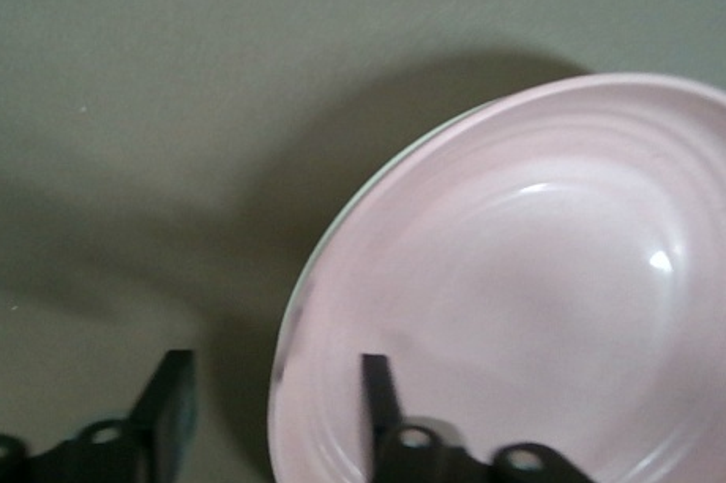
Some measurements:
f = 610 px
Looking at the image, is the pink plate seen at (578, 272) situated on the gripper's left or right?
Right
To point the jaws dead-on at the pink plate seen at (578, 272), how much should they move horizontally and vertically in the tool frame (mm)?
100 mm right, 26 mm up
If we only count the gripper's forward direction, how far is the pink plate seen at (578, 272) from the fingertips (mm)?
45 mm
